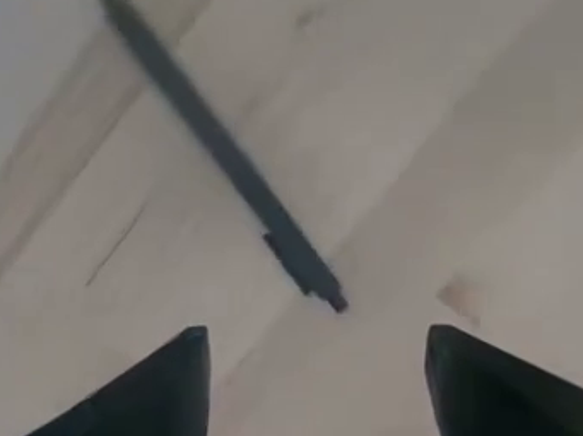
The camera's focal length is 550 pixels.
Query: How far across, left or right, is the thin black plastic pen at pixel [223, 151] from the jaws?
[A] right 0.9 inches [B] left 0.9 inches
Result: B
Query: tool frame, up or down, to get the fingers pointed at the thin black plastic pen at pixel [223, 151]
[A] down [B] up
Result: B
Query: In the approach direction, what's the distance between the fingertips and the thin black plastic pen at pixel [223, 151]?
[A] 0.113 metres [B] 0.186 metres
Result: A
